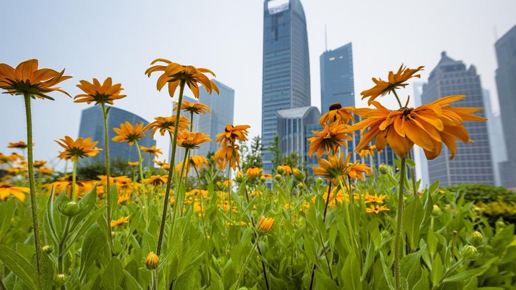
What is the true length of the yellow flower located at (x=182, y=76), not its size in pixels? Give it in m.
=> approx. 0.092 metres
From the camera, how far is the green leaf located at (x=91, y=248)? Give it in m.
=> approx. 0.406 metres
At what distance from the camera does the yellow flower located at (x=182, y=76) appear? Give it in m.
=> approx. 0.365 metres
